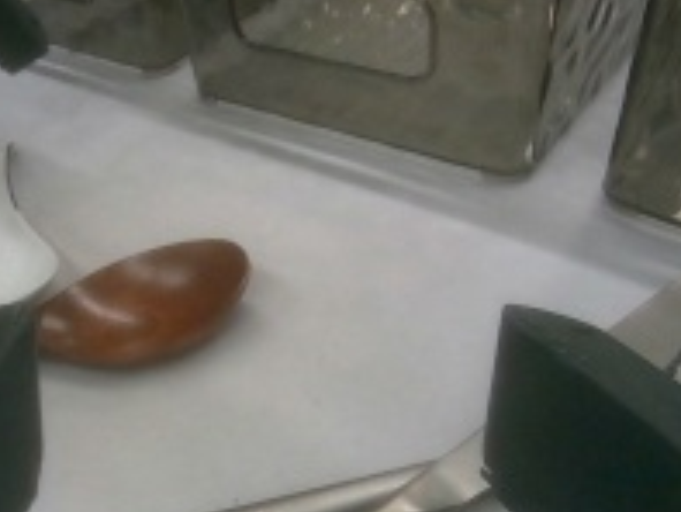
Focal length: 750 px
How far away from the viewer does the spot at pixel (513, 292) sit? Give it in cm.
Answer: About 23.5 cm.
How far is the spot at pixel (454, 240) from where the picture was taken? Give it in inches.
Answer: About 10.0 in.
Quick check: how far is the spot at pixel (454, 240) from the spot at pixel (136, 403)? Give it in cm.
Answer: About 11.4 cm.
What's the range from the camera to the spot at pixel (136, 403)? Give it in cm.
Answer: About 20.7 cm.
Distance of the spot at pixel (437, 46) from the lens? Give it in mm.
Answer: About 253 mm.
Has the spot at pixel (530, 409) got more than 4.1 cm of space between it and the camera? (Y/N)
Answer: Y.
